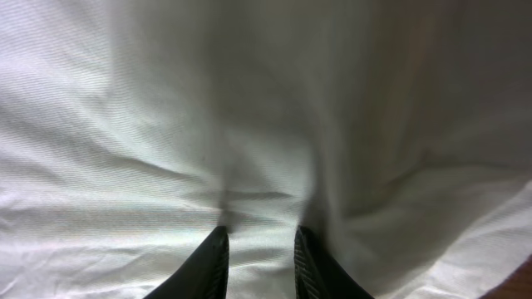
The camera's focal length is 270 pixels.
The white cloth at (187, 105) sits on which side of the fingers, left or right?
Left.

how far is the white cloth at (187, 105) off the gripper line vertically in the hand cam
Up 0.052 metres.

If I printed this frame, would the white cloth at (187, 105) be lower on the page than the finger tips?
No.

